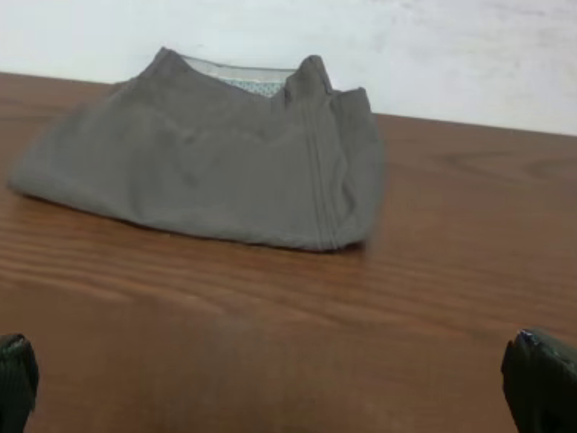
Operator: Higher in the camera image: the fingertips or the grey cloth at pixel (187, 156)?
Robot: the grey cloth at pixel (187, 156)
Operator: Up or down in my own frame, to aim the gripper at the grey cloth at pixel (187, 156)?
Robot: down
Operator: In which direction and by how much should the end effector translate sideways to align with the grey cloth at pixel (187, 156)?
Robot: left 0.074 metres
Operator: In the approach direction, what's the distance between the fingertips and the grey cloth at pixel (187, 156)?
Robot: 0.336 metres
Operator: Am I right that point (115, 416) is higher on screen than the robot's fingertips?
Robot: no
